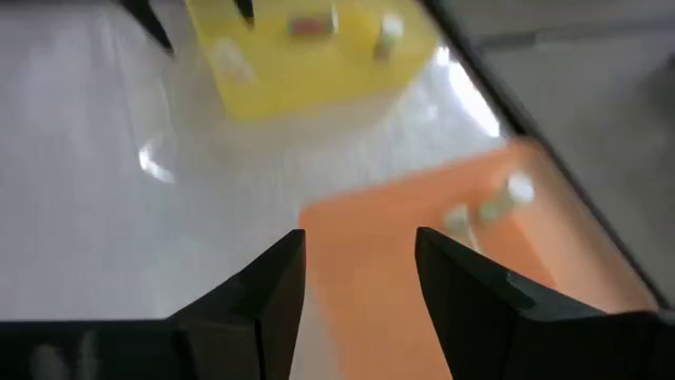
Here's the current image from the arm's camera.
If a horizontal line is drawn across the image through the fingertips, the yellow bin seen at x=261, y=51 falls above it.
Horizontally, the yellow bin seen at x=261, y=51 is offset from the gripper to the left.
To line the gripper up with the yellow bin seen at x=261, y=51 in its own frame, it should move 10.3 centimetres to the left and 6.5 centimetres up.
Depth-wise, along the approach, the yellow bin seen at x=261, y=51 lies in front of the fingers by 35.5 centimetres.
